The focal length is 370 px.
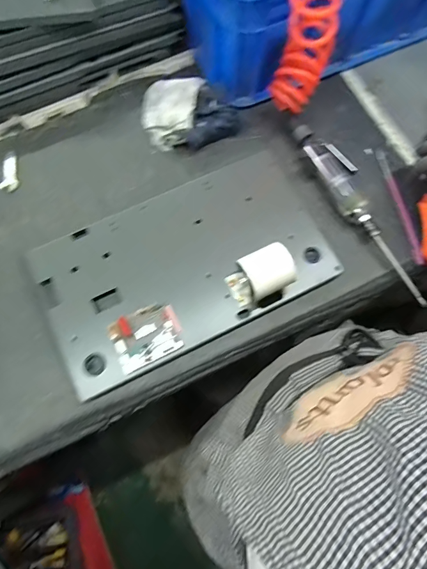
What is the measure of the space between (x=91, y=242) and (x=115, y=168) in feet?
0.441

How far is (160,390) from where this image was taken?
1.727 feet

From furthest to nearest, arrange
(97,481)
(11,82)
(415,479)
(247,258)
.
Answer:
(97,481)
(11,82)
(247,258)
(415,479)

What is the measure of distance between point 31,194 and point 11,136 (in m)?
0.128

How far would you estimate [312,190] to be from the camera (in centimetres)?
60.1

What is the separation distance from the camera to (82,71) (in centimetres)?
65.2

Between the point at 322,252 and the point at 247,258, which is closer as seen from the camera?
the point at 247,258

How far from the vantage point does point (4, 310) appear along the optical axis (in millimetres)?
542

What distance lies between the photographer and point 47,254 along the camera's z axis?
0.562 metres

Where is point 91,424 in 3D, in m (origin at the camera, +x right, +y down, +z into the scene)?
(-0.166, 0.191, 0.508)

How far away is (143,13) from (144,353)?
0.564 metres

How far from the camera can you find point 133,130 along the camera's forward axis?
25.08 inches

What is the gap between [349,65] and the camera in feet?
2.297

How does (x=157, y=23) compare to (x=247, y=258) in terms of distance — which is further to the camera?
(x=157, y=23)

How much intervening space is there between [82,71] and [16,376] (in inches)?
20.40

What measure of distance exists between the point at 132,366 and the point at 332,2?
0.551 meters

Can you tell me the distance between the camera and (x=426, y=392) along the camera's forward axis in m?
0.225

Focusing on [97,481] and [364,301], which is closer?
[364,301]

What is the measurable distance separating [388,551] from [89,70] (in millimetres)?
753

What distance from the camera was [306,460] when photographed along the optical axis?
0.233 meters

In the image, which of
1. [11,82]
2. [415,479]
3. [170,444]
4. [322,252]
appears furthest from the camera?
[170,444]

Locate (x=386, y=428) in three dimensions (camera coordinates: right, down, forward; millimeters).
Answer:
(99, 82, 214)

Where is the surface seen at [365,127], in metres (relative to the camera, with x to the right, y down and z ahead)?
(0.273, -0.281, 0.668)
